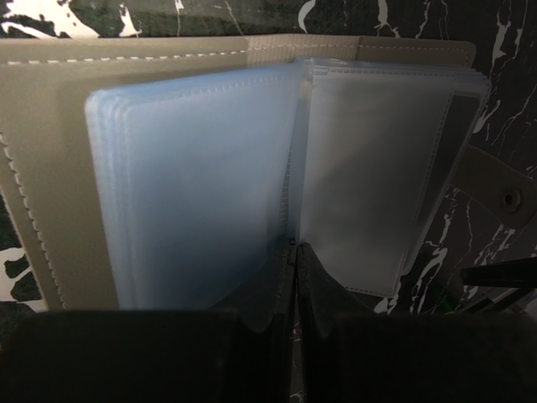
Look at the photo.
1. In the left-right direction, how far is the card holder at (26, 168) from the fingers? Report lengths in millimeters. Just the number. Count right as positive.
-65
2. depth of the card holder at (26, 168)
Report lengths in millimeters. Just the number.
88
